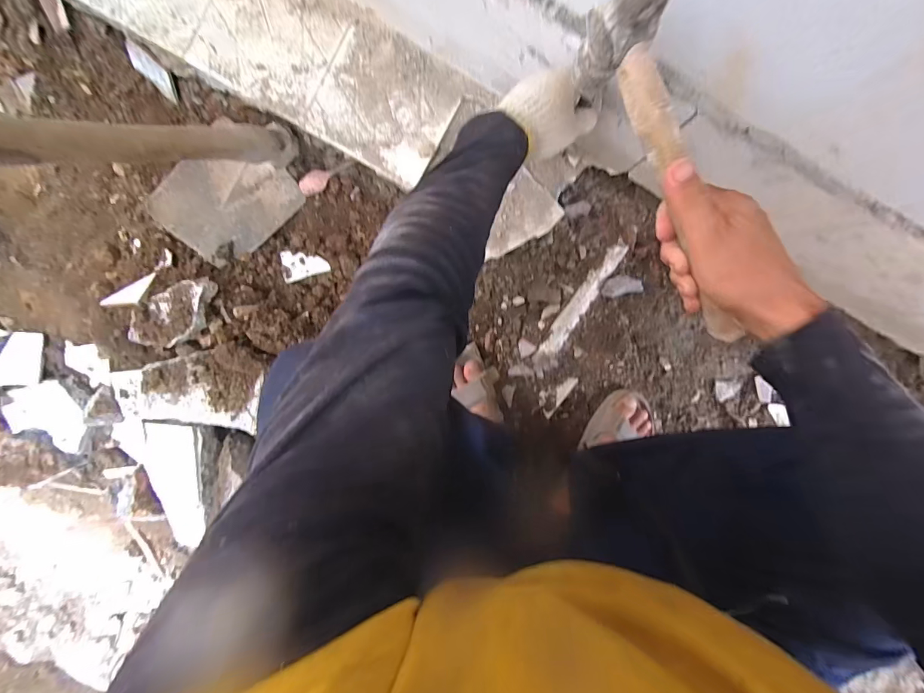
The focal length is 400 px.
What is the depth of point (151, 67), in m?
0.66
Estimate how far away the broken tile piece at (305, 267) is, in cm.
72.8
